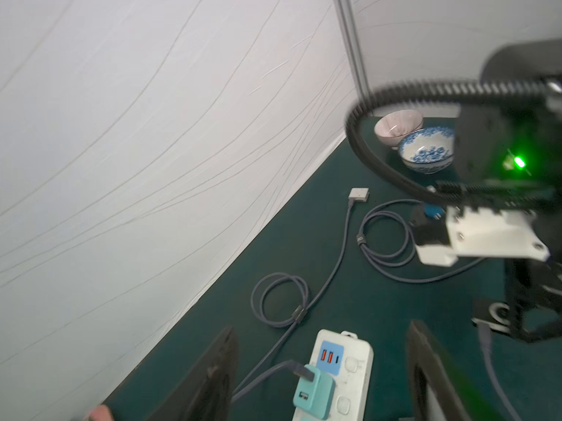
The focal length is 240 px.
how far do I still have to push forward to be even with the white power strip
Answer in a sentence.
The white power strip is 14.4 centimeters ahead.

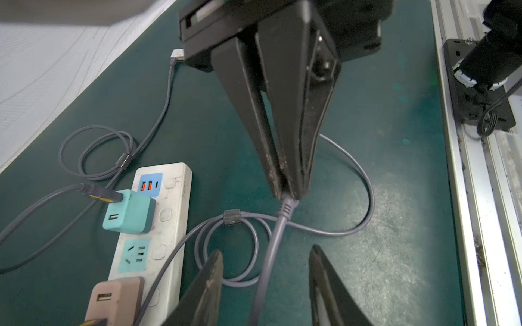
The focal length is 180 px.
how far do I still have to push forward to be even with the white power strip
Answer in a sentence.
The white power strip is 10.2 centimeters ahead.

